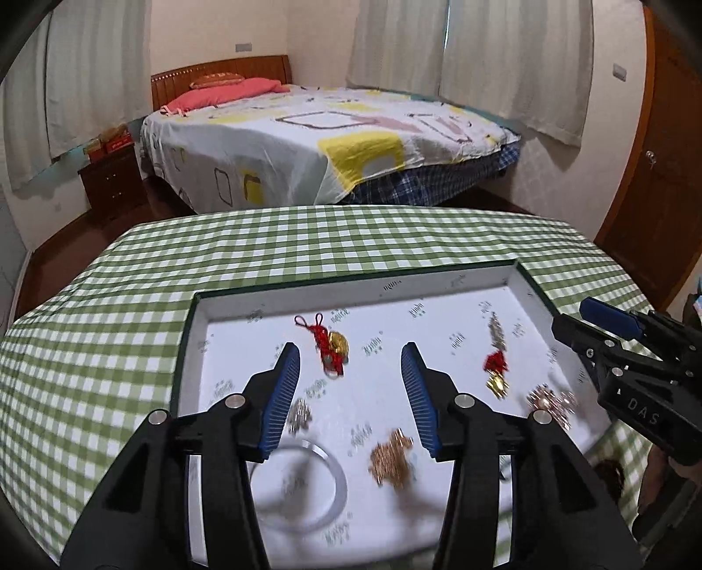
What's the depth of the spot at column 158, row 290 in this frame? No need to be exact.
25 cm.

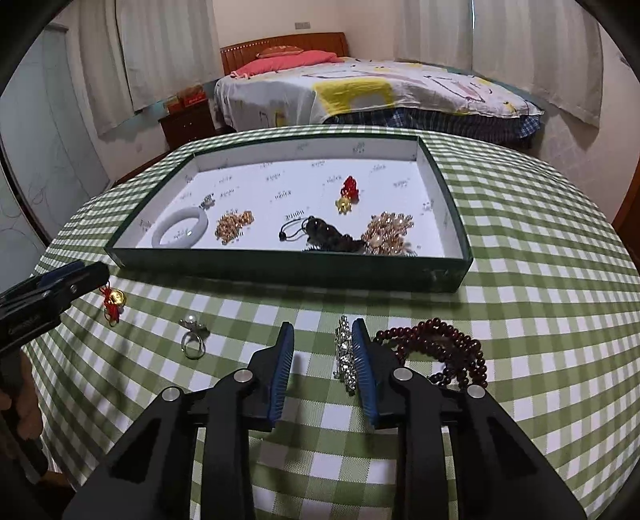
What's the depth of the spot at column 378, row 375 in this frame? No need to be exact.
8 cm.

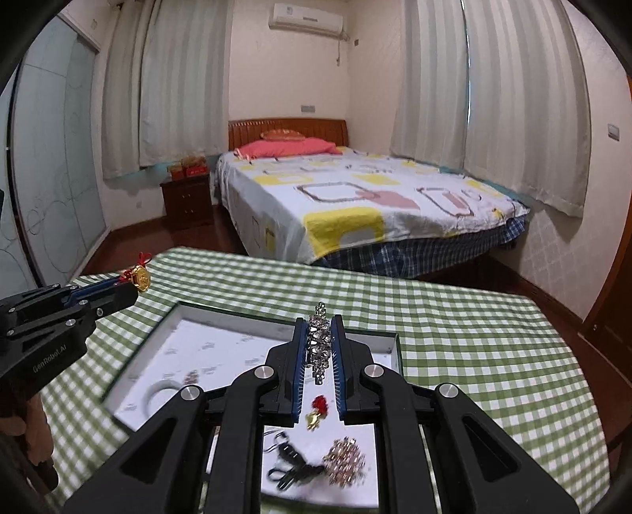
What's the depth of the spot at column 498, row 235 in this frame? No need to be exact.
99 cm.

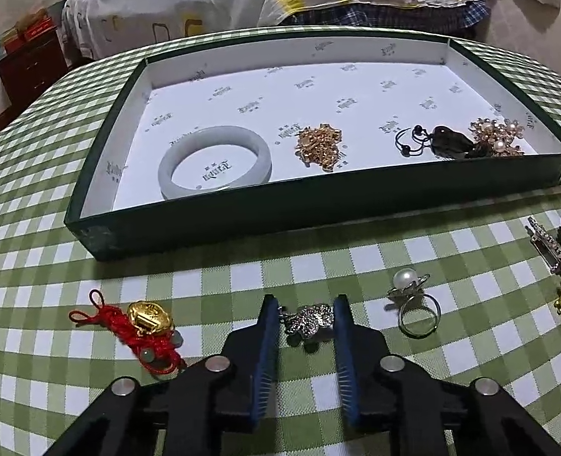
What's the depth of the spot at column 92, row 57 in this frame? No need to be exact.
127 cm.

